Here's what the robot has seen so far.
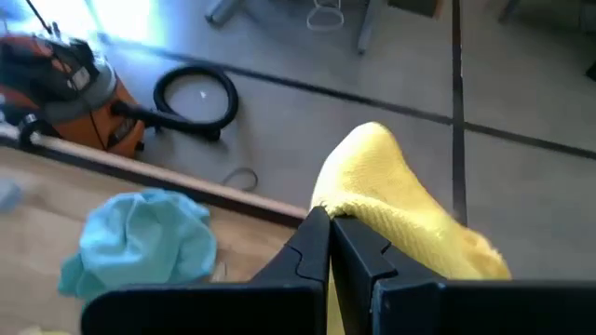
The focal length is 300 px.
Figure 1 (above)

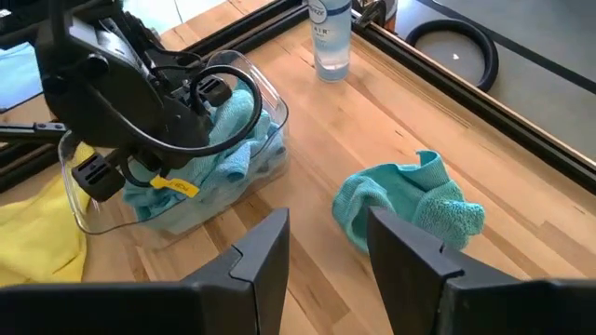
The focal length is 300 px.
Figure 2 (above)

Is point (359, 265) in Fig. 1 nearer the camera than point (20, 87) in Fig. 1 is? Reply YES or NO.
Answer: YES
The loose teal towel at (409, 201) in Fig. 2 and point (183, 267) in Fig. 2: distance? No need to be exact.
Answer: A string stretched from the loose teal towel at (409, 201) in Fig. 2 to point (183, 267) in Fig. 2 would measure 29 centimeters.
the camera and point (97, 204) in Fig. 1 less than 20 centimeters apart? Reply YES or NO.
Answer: NO
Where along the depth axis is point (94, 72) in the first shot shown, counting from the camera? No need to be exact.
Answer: The depth of point (94, 72) in the first shot shown is 129 centimeters.
